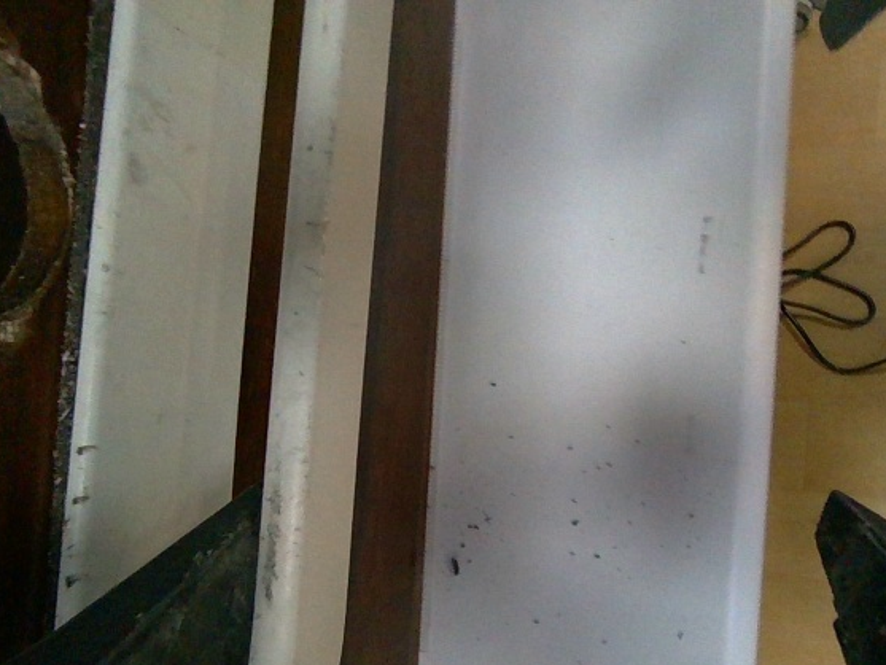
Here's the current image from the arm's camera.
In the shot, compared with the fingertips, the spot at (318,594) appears lower.
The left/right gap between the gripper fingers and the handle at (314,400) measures 3 centimetres left.
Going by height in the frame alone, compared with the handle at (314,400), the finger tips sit lower.
